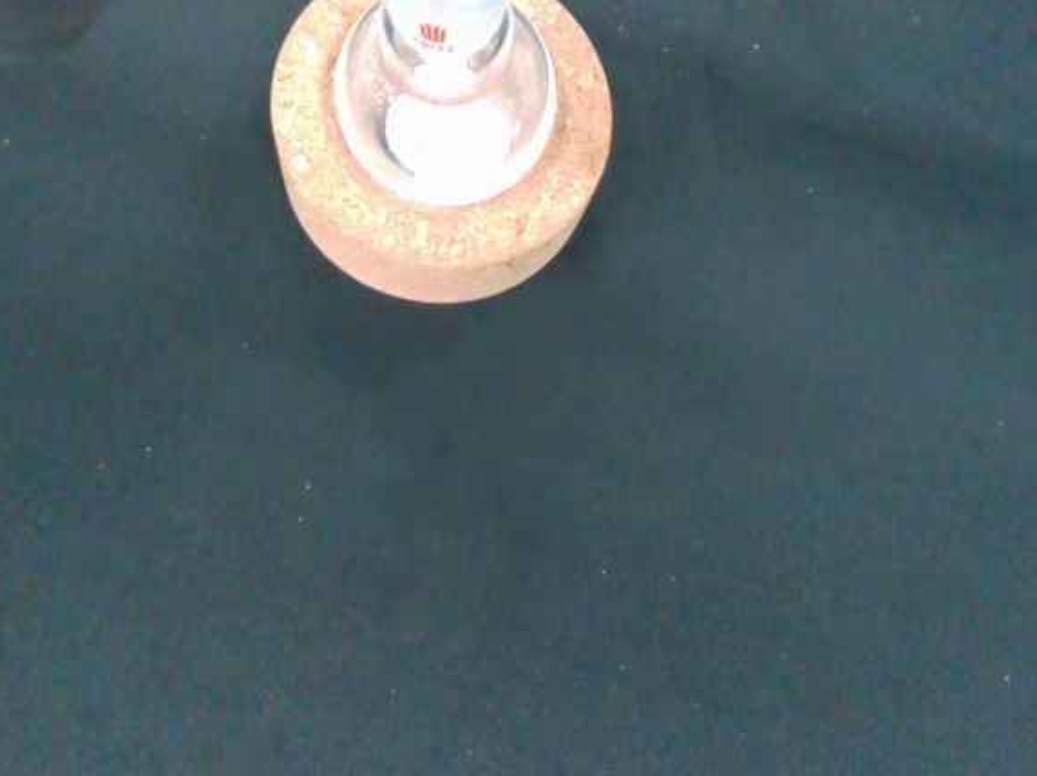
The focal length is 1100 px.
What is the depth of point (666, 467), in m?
0.272
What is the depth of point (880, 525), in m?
0.276
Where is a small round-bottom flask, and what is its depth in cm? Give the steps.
Pixel: (446, 80)
Edge pixels: (341, 56), (549, 56)
Span in the image = 549 − 341 = 208 px
Physical span ≈ 4.6 cm
Depth = focal length × physical span / span in the image = 1100 × 4.6 / 208 = 24.3 cm
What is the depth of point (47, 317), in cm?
26.0
